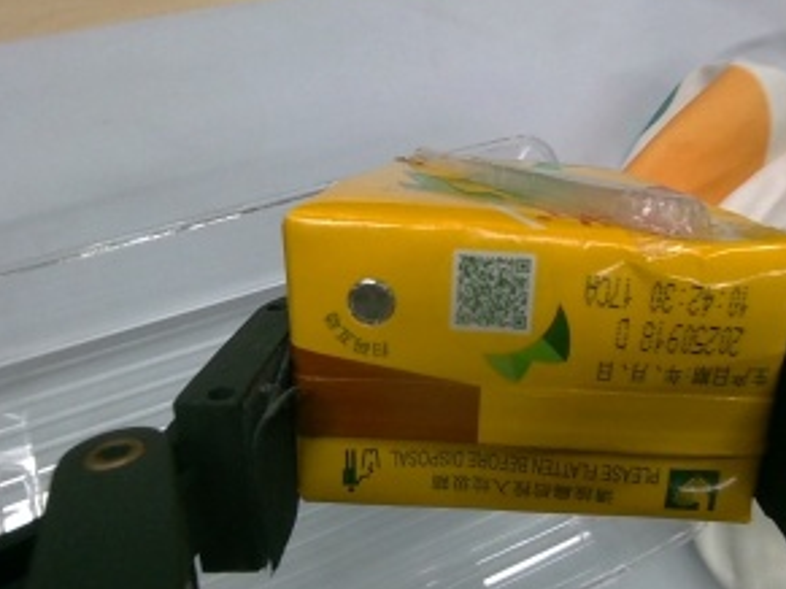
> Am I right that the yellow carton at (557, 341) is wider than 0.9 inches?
yes
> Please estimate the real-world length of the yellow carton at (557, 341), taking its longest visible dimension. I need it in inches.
2.5 inches
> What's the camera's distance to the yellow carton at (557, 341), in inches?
3.0 inches
